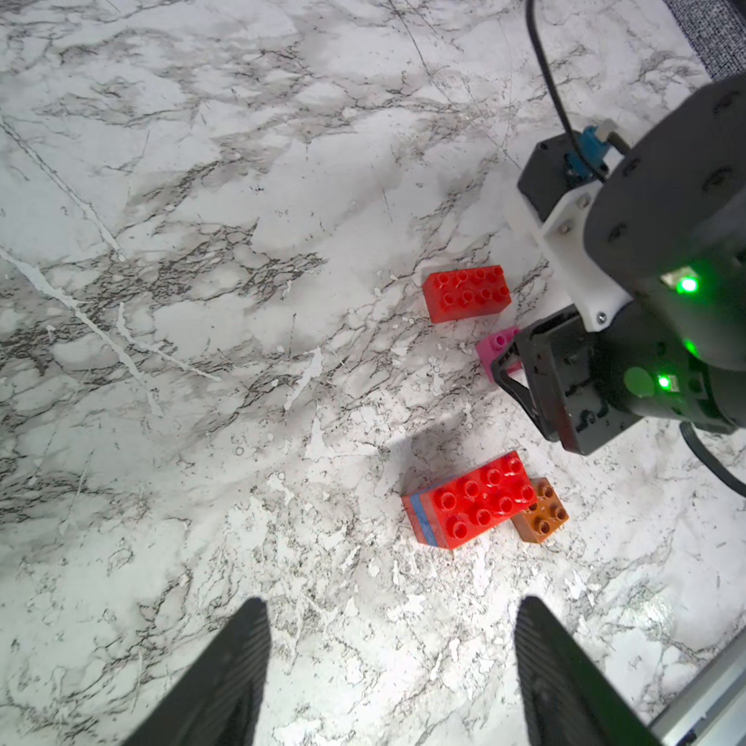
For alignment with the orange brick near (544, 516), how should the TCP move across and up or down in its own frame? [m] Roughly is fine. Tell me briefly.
Shift 0.11 metres right and 0.12 metres down.
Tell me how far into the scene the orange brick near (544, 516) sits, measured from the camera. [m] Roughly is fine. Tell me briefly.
Its depth is about 0.29 metres.
